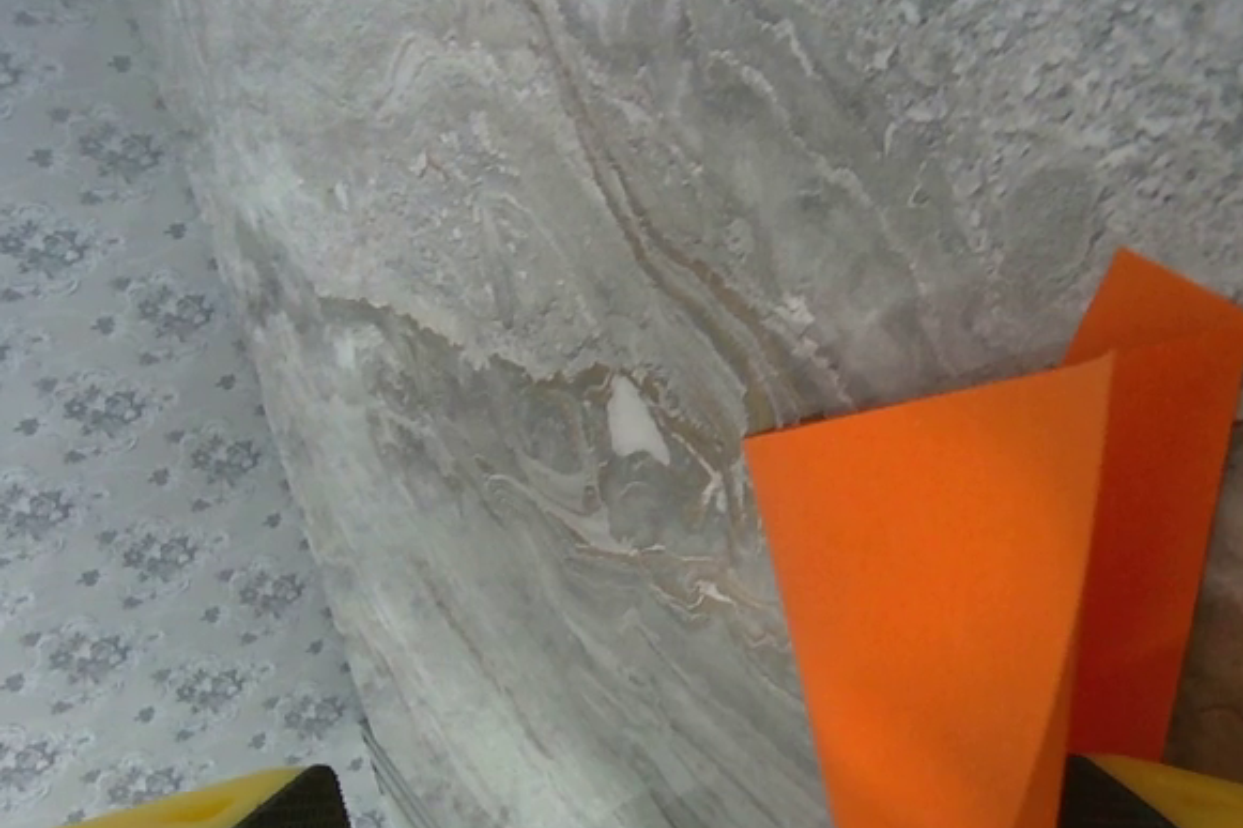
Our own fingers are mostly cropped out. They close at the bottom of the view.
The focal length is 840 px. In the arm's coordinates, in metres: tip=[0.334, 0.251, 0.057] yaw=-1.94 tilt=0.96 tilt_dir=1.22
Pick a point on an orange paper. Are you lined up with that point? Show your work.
Orange paper: pixel (987, 548)
Where the gripper would land if lowered straight down: (903, 684)
Error right in the picture ≈ 0.009 m
Error up in the picture ≈ 0.025 m
Picture right, in the arm's axes = (cos(yaw), sin(yaw)) = (cos(-1.94), sin(-1.94)) = (-0.361, -0.933)
Picture up, in the arm's axes = (-sin(yaw), cos(yaw)) = (0.933, -0.361)
Move = error right · picture right + error up · picture up = 0.009 · (-0.361, -0.933) + 0.025 · (0.933, -0.361) = (0.020, -0.017) m
New position = tip + move = (0.334, 0.251) + (0.020, -0.017) = (0.354, 0.234) m
Distance to move = √(0.020² + (-0.017)²) = 0.026 m
Lined up (within 0.02 m)? 0.026 ≥ 0.02, so no
